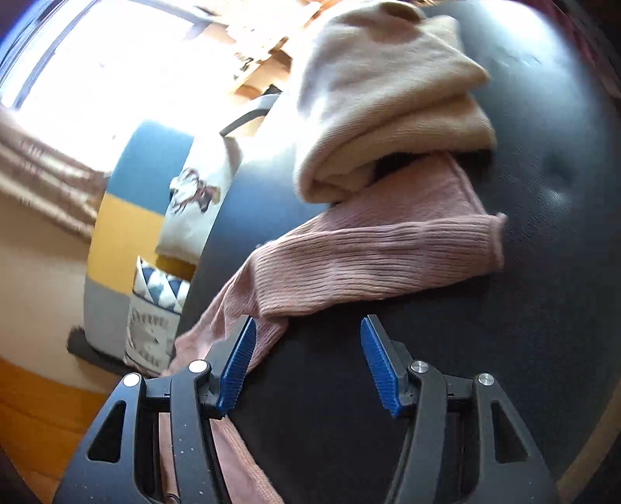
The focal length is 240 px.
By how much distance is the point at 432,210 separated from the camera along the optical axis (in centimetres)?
11.6

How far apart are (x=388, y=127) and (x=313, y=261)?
9.4 cm

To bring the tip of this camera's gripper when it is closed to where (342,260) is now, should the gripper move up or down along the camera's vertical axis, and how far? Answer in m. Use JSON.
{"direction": "up", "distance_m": 0.036}

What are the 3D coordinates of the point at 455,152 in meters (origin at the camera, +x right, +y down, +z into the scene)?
(0.087, -0.063, 0.110)

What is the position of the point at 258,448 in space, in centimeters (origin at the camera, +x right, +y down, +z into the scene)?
(-4.2, 16.7, 16.0)

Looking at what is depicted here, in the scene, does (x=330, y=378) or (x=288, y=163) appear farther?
(x=288, y=163)

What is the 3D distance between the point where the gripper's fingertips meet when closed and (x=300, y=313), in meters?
0.028

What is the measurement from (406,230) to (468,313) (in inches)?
2.07

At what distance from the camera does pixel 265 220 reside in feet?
0.812

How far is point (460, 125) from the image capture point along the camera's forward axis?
0.096m

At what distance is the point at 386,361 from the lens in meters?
0.076

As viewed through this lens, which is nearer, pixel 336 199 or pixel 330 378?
pixel 330 378

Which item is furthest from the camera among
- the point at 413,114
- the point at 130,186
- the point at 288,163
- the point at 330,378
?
the point at 130,186

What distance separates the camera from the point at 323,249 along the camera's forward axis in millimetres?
150

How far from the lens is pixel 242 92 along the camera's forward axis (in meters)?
1.012

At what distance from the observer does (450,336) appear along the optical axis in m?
0.093

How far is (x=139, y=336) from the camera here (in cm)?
77.3

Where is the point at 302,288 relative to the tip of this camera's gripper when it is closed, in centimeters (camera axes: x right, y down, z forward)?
(-0.4, -1.8, 2.7)

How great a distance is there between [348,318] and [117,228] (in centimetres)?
102.3

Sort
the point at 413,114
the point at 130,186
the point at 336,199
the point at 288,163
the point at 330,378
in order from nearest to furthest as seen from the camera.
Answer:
1. the point at 413,114
2. the point at 330,378
3. the point at 336,199
4. the point at 288,163
5. the point at 130,186

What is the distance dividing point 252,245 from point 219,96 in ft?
3.731

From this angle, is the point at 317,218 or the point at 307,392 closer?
the point at 307,392

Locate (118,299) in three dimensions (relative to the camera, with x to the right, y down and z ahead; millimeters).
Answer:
(-814, 171, 797)

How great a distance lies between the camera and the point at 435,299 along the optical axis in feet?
0.342

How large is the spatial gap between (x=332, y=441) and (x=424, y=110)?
20.4 centimetres

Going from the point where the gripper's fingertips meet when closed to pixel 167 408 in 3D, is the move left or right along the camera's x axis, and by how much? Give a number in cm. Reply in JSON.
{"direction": "left", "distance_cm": 4.7}

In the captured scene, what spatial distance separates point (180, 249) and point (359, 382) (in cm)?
80.4
